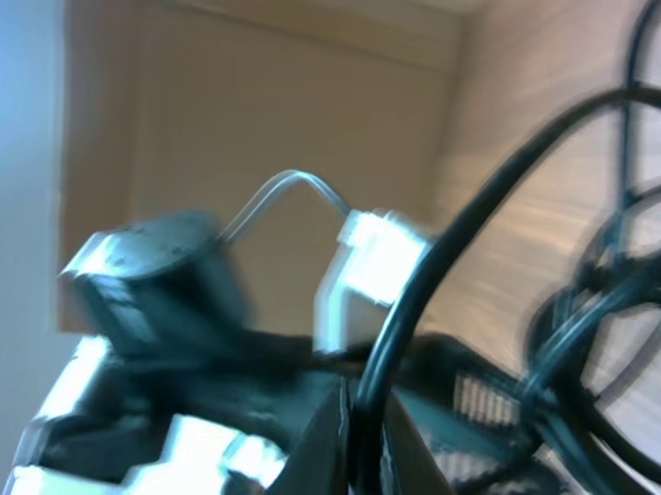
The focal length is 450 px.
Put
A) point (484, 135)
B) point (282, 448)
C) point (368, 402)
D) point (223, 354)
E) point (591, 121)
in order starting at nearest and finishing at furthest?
point (368, 402), point (282, 448), point (223, 354), point (591, 121), point (484, 135)

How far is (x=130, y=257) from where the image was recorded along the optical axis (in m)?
0.19

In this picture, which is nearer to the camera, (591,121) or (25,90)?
(591,121)

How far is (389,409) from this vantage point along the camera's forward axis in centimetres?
8.0

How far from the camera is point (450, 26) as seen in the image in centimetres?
77.3

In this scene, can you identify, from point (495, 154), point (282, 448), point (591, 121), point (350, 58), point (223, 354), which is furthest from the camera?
point (350, 58)

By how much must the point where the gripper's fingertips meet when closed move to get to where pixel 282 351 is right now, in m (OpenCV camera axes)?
(-0.029, 0.014, 0.117)

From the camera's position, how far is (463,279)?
24.93 inches

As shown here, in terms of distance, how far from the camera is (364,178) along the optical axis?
2.724ft

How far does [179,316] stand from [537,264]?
0.38 meters

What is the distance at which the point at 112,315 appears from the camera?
20.0 centimetres

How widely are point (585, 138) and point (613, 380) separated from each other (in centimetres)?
22.1

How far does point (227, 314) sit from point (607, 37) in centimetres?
41.9

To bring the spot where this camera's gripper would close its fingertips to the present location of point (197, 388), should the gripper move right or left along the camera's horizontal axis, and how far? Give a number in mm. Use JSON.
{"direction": "left", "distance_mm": 70}

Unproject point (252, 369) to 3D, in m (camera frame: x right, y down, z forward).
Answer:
(-0.035, 0.055, 0.205)

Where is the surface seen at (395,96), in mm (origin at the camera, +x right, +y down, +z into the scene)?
(119, -272, 798)

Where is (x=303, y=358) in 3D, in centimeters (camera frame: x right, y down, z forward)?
(-1.2, 5.0, 20.1)

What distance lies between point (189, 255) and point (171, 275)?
0.01 metres

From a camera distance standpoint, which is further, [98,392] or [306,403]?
[98,392]

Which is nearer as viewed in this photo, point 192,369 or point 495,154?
point 192,369

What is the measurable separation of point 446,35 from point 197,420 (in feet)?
2.53

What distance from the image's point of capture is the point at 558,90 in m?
0.46

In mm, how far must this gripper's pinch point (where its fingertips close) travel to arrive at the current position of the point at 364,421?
12

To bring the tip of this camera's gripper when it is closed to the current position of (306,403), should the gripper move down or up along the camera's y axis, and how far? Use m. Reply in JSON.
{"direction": "down", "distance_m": 0.030}

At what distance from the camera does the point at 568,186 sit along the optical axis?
16.61 inches

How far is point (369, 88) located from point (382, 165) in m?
0.14

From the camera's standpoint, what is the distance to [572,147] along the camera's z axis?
42.3 centimetres
